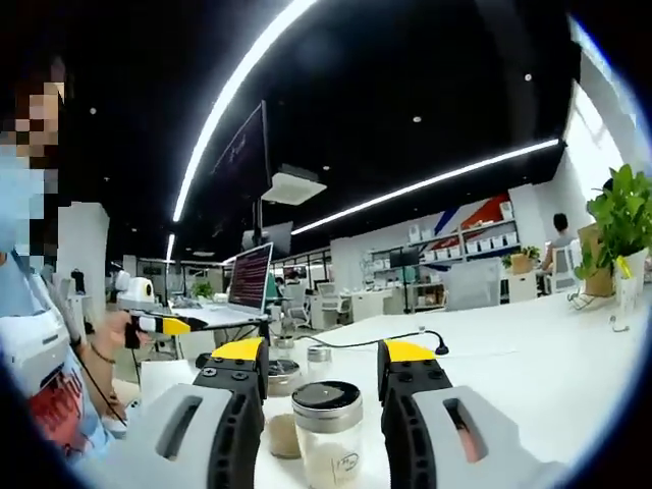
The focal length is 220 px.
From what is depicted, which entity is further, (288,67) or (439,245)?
(439,245)

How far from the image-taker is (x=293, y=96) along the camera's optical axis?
1833mm

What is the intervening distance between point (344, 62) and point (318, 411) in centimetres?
223.6

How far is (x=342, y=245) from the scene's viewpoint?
559.5 cm

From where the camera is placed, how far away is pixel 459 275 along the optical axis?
1337 mm

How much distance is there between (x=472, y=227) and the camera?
13.065 feet

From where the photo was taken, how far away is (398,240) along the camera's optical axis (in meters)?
5.214

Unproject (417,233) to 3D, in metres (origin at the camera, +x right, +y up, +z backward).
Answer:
(2.318, 0.261, -5.031)

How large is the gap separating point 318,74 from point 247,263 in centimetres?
187.5

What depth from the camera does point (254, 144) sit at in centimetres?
65.1

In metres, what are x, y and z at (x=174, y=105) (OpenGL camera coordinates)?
(-1.613, 1.498, -1.527)

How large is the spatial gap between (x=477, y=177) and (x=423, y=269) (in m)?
2.579

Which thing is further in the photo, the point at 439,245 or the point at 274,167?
the point at 439,245

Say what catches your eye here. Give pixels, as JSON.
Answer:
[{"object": "white table", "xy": [530, 357]}, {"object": "clear seasoning bottle", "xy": [328, 433]}]

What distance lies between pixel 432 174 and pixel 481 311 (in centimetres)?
346.9

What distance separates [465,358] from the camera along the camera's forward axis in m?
0.362

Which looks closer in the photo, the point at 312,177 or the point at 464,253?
the point at 312,177

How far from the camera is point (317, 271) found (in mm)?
5524
